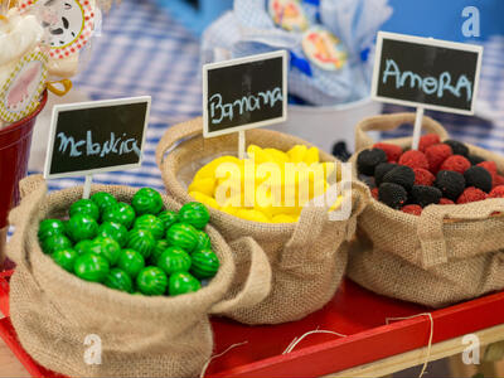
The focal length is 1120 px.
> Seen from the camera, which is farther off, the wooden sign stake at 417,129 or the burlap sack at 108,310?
The wooden sign stake.
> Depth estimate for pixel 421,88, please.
82.1 cm.
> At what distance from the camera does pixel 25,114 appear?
73.9 cm.
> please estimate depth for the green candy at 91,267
63.8 cm.
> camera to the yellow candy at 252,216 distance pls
73.2 cm.
